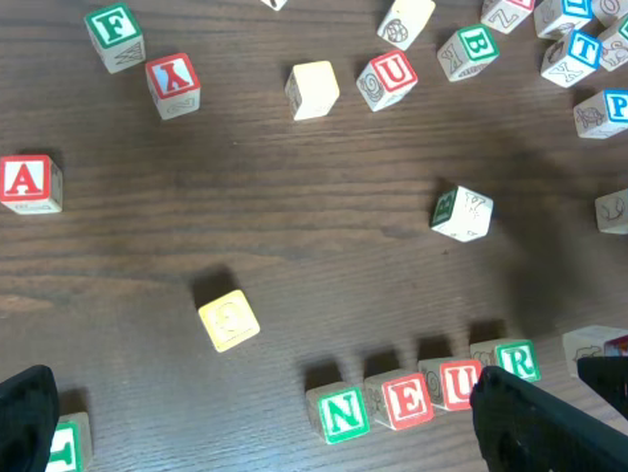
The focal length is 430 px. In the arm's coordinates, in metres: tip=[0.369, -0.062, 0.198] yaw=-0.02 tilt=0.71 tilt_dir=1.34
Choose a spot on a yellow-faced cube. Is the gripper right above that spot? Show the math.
Yellow-faced cube: at (229, 322)
Spot straight below the gripper: (205, 359)
Gap right in the picture ≈ 0.014 m
Gap up in the picture ≈ 0.023 m
Picture right, in the arm's axes = (cos(yaw), sin(yaw)) = (cos(-0.02), sin(-0.02)) = (1.000, -0.020)
Picture up, in the arm's axes = (-sin(yaw), cos(yaw)) = (0.020, 1.000)
Move = gap right × picture right + gap up × picture up = 0.014 × (1.000, -0.020) + 0.023 × (0.020, 1.000) = (0.014, 0.023) m
Goal = tip + move = (0.369, -0.062) + (0.014, 0.023) = (0.383, -0.039) m
Distance to move = √(0.014² + 0.023²) = 0.027 m
Lined up (within 0.02 m)? 0.027 ≥ 0.02, so no
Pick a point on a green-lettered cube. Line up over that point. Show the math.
Green-lettered cube: at (115, 32)
Spot straight below the gripper: (205, 359)
Gap right in the picture ≈ -0.071 m
Gap up in the picture ≈ 0.217 m
Picture right, in the arm's axes = (cos(yaw), sin(yaw)) = (cos(-0.02), sin(-0.02)) = (1.000, -0.020)
Picture up, in the arm's axes = (-sin(yaw), cos(yaw)) = (0.020, 1.000)
Move = gap right × picture right + gap up × picture up = -0.071 × (1.000, -0.020) + 0.217 × (0.020, 1.000) = (-0.067, 0.218) m
Goal = tip + move = (0.369, -0.062) + (-0.067, 0.218) = (0.302, 0.156) m
Distance to move = √((-0.067)² + 0.218²) = 0.228 m
Lined up before moving (within 0.02 m)? 0.228 ≥ 0.02, so no
